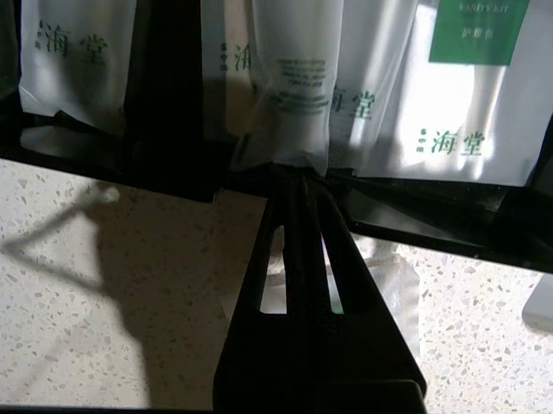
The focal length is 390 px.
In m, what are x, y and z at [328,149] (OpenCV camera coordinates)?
(0.019, -0.021, 0.142)

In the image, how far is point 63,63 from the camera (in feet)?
0.417

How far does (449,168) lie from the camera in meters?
0.151

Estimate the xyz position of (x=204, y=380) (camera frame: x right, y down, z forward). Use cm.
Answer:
(-4.2, 10.0, 22.2)

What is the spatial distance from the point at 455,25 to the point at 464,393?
0.204m

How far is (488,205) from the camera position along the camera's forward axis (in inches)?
6.46

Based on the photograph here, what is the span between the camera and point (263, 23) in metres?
0.120

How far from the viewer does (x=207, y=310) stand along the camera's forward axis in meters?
0.203

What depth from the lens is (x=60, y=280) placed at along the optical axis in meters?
0.194

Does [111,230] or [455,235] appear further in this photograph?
[111,230]

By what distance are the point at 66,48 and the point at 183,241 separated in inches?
3.75

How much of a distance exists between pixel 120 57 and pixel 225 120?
0.135 feet

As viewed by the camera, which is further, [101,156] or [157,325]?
[157,325]

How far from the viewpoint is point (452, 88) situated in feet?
0.461

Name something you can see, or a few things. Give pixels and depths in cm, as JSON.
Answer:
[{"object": "green label", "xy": [477, 30], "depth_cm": 13.6}, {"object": "drawer", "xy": [451, 233], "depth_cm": 13.4}, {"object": "long thin packet", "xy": [289, 82], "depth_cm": 12.4}]

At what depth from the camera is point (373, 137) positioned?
0.144 m

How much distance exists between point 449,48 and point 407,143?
3.5 centimetres

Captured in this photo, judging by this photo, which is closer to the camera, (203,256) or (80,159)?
(80,159)
